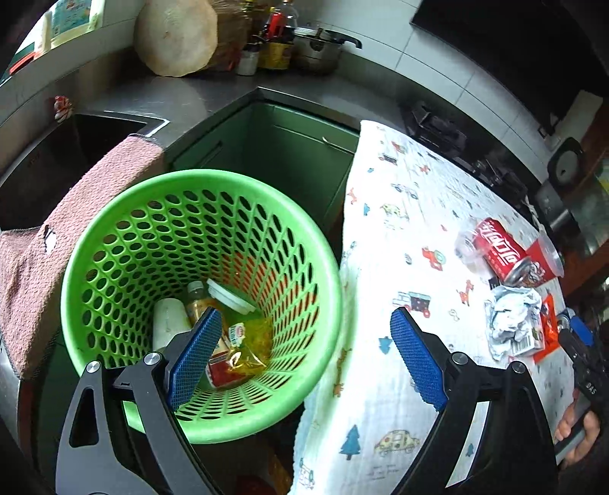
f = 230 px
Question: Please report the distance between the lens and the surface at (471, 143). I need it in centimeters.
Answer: 88.7 centimeters from the camera.

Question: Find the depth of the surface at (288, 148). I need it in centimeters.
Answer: About 65.4 centimeters from the camera.

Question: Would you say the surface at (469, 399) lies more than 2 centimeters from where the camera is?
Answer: Yes.

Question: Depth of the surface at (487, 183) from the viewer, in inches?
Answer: Close to 23.4 inches.

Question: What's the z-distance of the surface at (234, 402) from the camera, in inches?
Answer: I'd estimate 7.2 inches.

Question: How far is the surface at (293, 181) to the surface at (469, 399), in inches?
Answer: They're about 29.5 inches apart.

